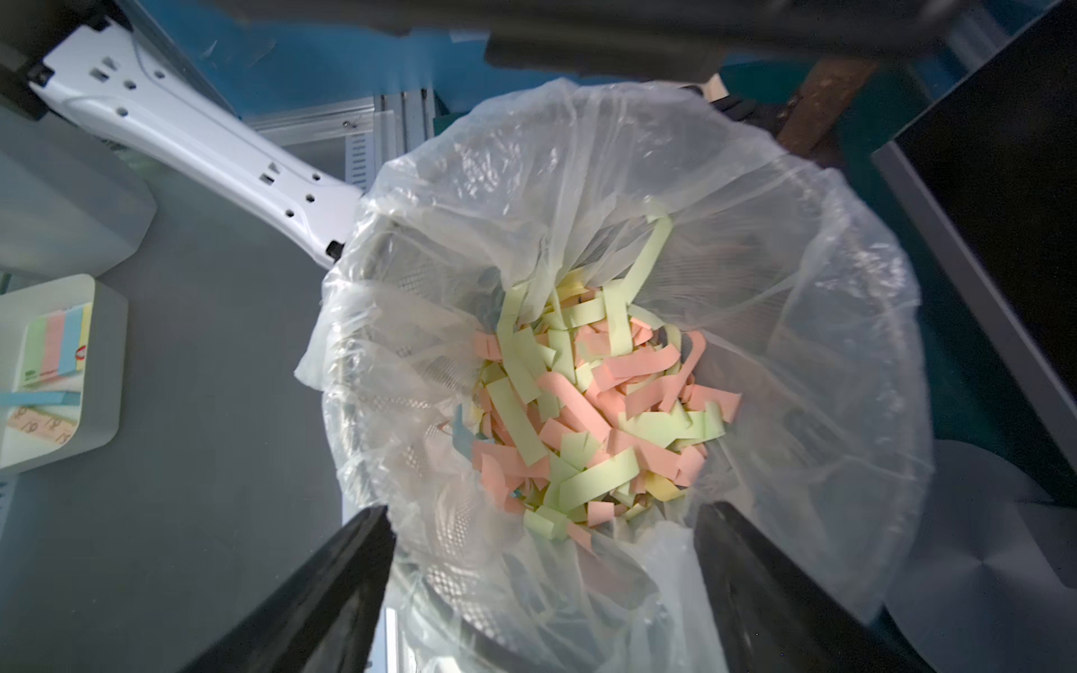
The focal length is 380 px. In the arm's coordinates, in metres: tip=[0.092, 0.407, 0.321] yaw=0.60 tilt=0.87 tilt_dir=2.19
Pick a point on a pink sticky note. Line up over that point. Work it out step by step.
Pink sticky note: at (551, 382)
Going straight down, the gripper lands at: (545, 500)
Error right in the picture ≈ 0.004 m
Error up in the picture ≈ 0.084 m
Picture right, in the arm's axes = (cos(yaw), sin(yaw)) = (cos(0.60), sin(0.60)) = (0.825, 0.565)
Picture up, in the arm's axes = (-sin(yaw), cos(yaw)) = (-0.565, 0.825)
Move = error right × picture right + error up × picture up = 0.004 × (0.825, 0.565) + 0.084 × (-0.565, 0.825) = (-0.044, 0.072) m
New position = tip + move = (0.092, 0.407) + (-0.044, 0.072) = (0.048, 0.479) m
Length of the move = √((-0.044)² + 0.072²) = 0.084 m
Lined up before the move (within 0.02 m)? 0.084 ≥ 0.02, so no
